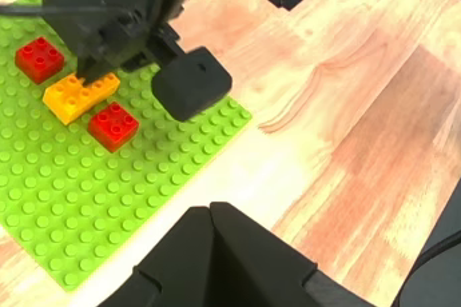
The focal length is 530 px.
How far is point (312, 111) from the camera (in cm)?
55.3
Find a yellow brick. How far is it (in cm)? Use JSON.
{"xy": [70, 98], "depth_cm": 45.2}
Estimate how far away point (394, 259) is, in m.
0.476
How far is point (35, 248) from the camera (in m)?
0.394
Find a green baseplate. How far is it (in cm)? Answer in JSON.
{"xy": [72, 198], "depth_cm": 42.4}
